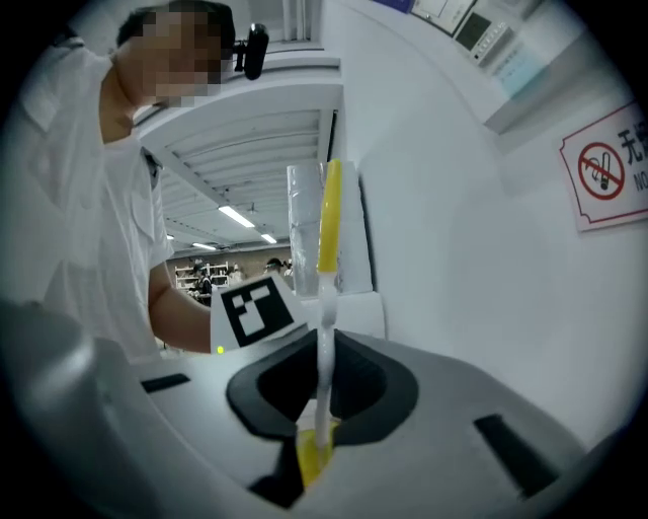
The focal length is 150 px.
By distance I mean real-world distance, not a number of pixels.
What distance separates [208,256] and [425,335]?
27.426 ft

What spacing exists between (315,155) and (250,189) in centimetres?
135.3

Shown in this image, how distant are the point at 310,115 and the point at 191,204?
9.411ft

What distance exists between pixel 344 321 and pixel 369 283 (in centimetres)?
21.0

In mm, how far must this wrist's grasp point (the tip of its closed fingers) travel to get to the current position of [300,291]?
584

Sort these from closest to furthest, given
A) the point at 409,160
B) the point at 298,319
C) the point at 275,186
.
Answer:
the point at 298,319
the point at 409,160
the point at 275,186

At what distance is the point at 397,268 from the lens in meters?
0.51

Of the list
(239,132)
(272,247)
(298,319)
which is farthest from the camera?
(272,247)

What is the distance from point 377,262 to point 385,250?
95 mm

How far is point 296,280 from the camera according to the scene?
676mm

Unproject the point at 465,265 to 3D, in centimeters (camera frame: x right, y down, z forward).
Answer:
(28.0, 1.8, 24.3)

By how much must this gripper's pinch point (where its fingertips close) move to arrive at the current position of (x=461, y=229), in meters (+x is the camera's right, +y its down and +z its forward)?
(0.282, -0.107, 0.142)

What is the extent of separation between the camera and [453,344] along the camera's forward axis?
25.9cm

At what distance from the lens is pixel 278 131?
138.2 cm

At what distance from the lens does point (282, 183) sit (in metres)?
2.49

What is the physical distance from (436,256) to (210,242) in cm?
706.6

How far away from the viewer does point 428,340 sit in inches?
13.44

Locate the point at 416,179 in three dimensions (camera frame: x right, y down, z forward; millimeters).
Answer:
(251, -211, 360)

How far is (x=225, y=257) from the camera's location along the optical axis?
6.24 m

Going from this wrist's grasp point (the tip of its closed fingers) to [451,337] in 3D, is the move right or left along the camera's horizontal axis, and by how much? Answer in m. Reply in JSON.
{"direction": "right", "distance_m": 0.295}

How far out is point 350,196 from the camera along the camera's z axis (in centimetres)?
71.8

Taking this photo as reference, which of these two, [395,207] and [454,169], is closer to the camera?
[454,169]

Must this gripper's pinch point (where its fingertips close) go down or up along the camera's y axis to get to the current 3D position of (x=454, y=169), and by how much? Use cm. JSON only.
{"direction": "up", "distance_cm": 23.3}

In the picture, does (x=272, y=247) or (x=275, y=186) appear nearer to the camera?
(x=275, y=186)

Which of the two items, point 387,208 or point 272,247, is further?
point 272,247

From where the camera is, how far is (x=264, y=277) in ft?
0.48

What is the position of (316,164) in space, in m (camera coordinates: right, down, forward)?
(-0.050, -0.478, 0.729)
